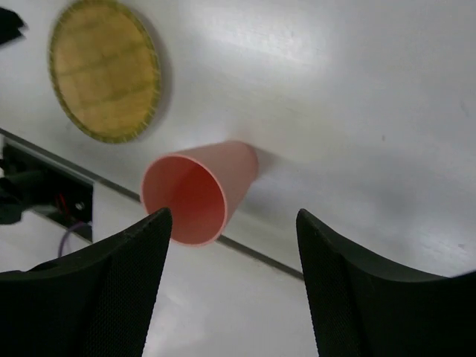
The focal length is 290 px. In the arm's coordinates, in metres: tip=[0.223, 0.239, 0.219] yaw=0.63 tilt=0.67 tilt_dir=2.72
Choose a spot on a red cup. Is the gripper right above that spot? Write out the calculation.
Red cup: at (202, 182)
Spot straight below the gripper: (306, 144)
Gap right in the picture ≈ -0.107 m
Gap up in the picture ≈ -0.043 m
Picture right, in the arm's axes = (cos(yaw), sin(yaw)) = (cos(0.63), sin(0.63)) = (0.808, 0.589)
Picture up, in the arm's axes = (-sin(yaw), cos(yaw)) = (-0.589, 0.808)
Move = gap right × picture right + gap up × picture up = -0.107 × (0.808, 0.589) + (-0.043) × (-0.589, 0.808) = (-0.061, -0.098) m
Target = tip + move = (0.223, 0.239) + (-0.061, -0.098) = (0.162, 0.141) m
Distance to move = √((-0.061)² + (-0.098)²) = 0.115 m
Lined up (within 0.02 m)? 0.115 ≥ 0.02, so no
